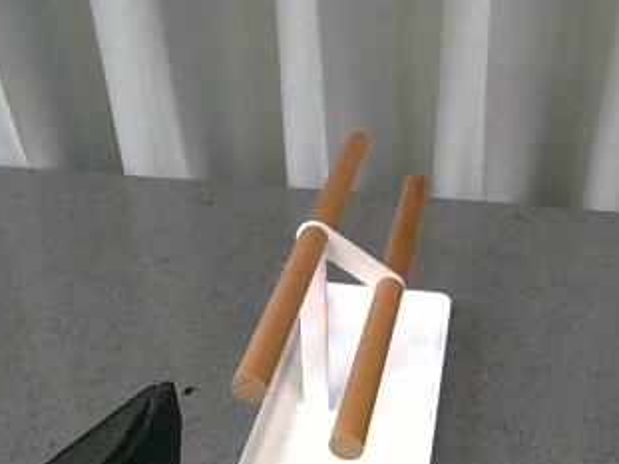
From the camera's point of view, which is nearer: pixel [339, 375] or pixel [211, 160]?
Pixel [339, 375].

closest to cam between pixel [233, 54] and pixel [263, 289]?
Pixel [263, 289].

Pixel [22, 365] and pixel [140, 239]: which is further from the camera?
Pixel [140, 239].

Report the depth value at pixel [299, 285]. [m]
~0.368m.

